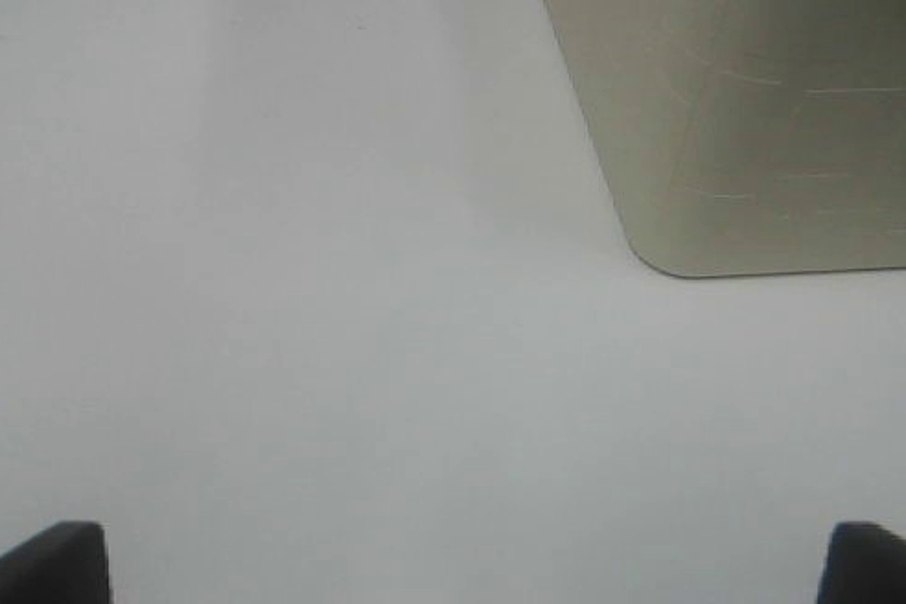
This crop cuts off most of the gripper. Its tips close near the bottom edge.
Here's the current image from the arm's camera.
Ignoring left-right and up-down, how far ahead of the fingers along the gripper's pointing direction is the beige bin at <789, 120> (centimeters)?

31.2 cm

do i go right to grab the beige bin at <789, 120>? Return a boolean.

true

